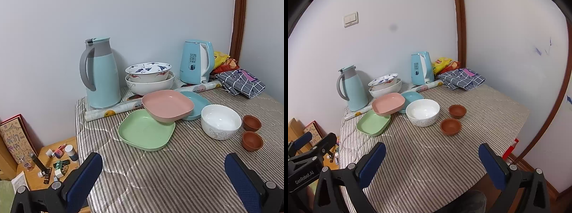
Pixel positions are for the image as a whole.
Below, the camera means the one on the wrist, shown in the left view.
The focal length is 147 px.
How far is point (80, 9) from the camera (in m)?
0.37
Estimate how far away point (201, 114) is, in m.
0.40
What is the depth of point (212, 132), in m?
0.37
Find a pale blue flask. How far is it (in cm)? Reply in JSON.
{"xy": [100, 74], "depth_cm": 42.8}
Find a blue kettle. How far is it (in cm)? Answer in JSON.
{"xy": [196, 62], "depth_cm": 60.8}
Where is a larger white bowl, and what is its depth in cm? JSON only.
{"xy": [150, 85], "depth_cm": 48.7}
